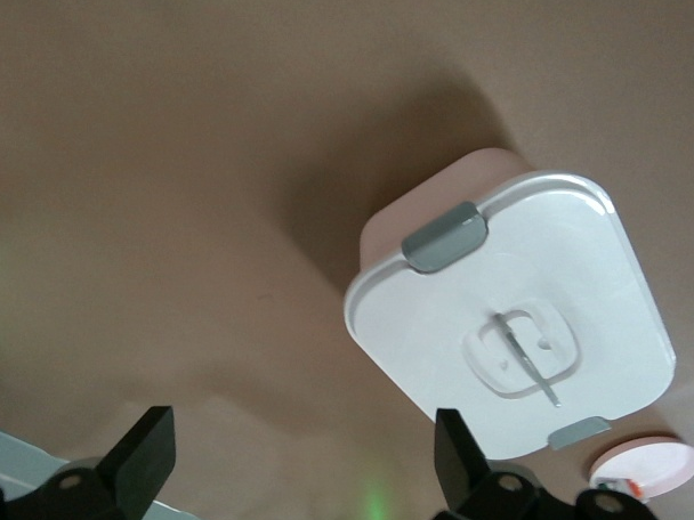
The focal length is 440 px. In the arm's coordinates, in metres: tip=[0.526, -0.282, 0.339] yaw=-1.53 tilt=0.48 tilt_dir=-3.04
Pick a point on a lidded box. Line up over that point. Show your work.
Lidded box: pixel (511, 317)
Spot straight below the gripper: (308, 145)
Error right in the image ≈ 0.174 m
Error up in the image ≈ -0.109 m
Image right, in the arm's axes = (cos(yaw), sin(yaw)) = (cos(-1.53), sin(-1.53)) = (0.041, -0.999)
Image up, in the arm's axes = (-sin(yaw), cos(yaw)) = (0.999, 0.041)
Move = error right × image right + error up × image up = 0.174 × (0.041, -0.999) + (-0.109) × (0.999, 0.041) = (-0.102, -0.178) m
Goal = tip + move = (0.526, -0.282) + (-0.102, -0.178) = (0.424, -0.460) m
Length of the move = √((-0.102)² + (-0.178)²) = 0.205 m
Lined up before the move (within 0.02 m)? 0.205 ≥ 0.02, so no
